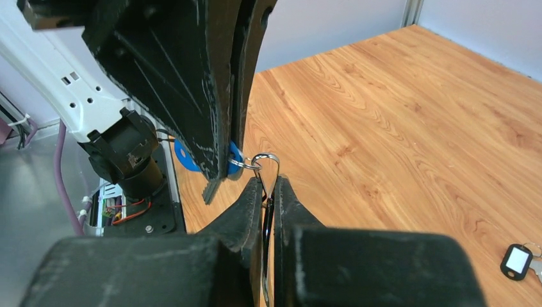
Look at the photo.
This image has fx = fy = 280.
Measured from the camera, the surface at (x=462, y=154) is 17.2 in away.
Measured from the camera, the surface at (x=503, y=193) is 15.1 in away.
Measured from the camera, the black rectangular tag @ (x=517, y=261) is 12.6 in away.
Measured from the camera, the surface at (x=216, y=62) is 3.9 in away.
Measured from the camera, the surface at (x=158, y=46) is 4.4 in away.
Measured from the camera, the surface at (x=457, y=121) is 19.2 in away.
